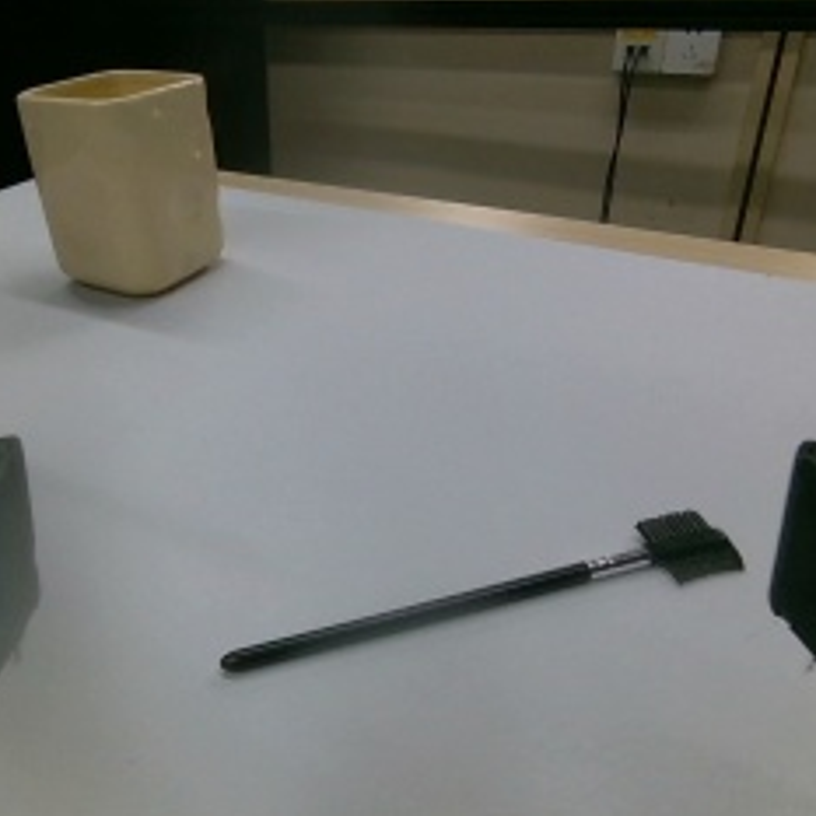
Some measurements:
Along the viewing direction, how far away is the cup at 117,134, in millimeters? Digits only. 386
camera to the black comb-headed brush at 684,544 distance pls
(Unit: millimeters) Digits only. 241
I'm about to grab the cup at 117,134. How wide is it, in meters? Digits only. 0.098
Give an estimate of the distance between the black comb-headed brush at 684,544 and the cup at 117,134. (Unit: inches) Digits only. 12.7
